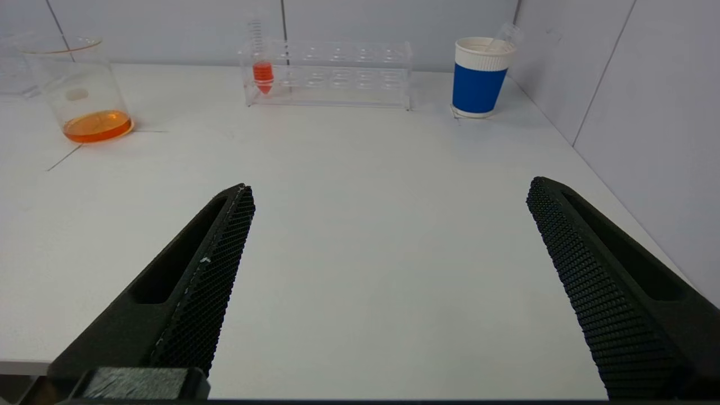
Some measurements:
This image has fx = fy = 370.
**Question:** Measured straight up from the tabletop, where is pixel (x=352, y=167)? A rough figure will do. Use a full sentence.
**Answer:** Pixel (x=352, y=167) is 0 in above the tabletop.

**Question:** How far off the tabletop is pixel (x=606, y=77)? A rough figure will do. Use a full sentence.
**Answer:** Measured up from the tabletop, pixel (x=606, y=77) is at 3 in.

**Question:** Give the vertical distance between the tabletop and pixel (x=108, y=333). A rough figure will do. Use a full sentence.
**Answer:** Relative to the tabletop, the height of pixel (x=108, y=333) is 6 in.

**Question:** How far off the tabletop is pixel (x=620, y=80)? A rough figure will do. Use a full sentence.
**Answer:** Pixel (x=620, y=80) is 4 in above the tabletop.

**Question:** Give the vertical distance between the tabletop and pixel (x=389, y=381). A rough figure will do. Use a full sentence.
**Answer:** Measured up from the tabletop, pixel (x=389, y=381) is at 0 in.

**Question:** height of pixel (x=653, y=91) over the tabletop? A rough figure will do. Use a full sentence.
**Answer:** Relative to the tabletop, the height of pixel (x=653, y=91) is 4 in.

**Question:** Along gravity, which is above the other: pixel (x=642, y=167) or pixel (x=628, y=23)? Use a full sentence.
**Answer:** Of pixel (x=642, y=167) and pixel (x=628, y=23), pixel (x=628, y=23) is higher.

